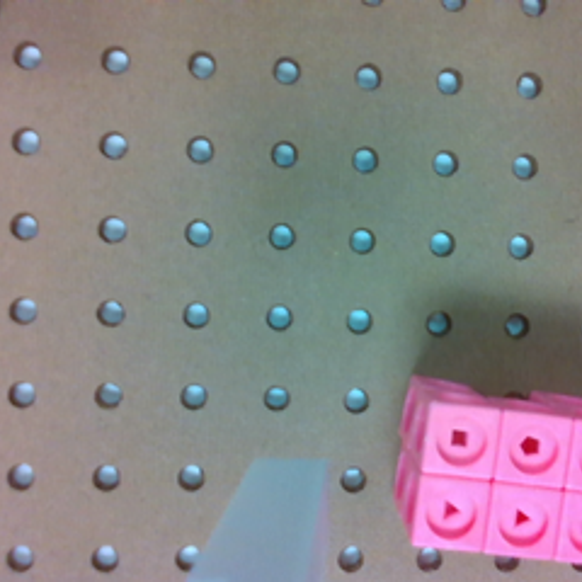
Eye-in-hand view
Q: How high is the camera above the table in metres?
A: It's 0.233 meters up.
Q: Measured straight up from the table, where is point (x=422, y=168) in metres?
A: Its height is 0.000 meters.
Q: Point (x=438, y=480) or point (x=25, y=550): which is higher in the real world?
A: Point (x=438, y=480) is higher.
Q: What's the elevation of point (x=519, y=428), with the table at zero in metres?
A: It's 0.040 meters up.
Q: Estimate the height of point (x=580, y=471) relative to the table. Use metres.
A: It's 0.040 meters up.
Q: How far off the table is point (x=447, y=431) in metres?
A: It's 0.039 meters up.
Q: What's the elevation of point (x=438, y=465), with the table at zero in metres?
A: It's 0.040 meters up.
